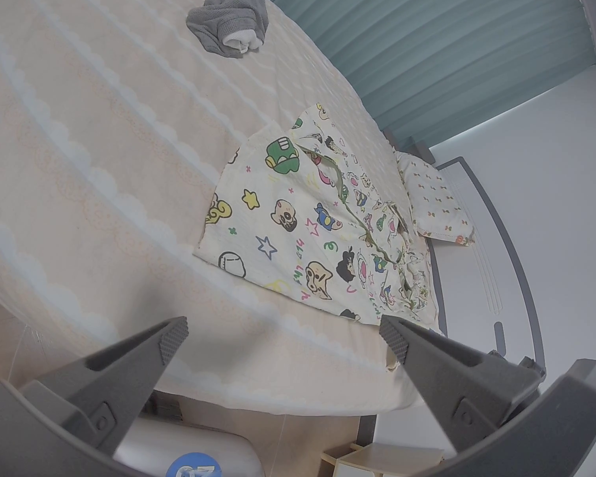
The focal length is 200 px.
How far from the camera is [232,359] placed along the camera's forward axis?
0.485 feet

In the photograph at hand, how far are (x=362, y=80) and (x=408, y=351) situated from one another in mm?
1737

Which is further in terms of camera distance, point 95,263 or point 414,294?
point 414,294

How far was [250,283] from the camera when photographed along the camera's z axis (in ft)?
0.577

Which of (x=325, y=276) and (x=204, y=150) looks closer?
(x=204, y=150)

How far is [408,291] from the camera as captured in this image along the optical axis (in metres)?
0.490

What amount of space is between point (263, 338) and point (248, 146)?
0.192 meters

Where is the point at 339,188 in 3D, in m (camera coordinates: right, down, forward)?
(0.065, -0.077, 0.311)

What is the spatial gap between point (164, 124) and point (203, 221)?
10.2 centimetres

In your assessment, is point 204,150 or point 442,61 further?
point 442,61

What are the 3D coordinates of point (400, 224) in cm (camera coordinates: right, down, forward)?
(30.8, -3.7, 58.2)

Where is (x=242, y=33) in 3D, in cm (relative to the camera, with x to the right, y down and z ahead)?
(-8.6, -33.3, 23.1)

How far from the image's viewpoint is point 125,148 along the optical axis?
0.388 feet

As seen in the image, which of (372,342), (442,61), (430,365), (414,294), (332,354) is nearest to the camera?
(430,365)

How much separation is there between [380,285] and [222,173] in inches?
13.96

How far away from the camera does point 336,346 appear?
24.2 centimetres

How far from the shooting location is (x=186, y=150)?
162 mm

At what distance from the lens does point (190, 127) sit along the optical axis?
0.561 feet

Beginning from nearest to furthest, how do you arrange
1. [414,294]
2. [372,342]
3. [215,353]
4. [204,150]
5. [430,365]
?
[430,365] < [215,353] < [204,150] < [372,342] < [414,294]

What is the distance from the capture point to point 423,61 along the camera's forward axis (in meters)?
1.013

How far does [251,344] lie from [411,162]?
137.3cm

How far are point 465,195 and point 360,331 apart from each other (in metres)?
1.320

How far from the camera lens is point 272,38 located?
1.407 ft
